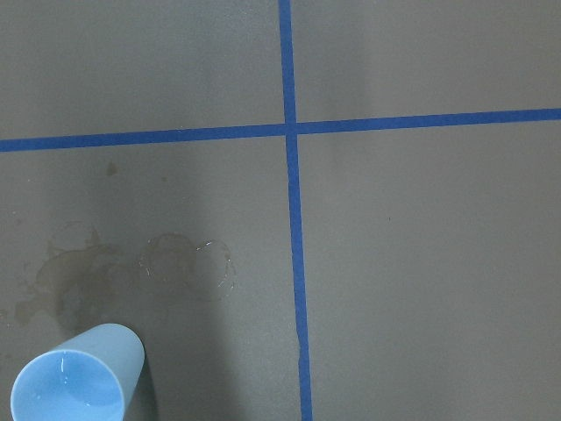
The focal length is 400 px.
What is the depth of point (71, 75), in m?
0.339
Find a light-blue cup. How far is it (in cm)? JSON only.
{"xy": [82, 381], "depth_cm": 33.7}
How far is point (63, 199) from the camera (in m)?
0.346
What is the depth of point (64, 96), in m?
0.340
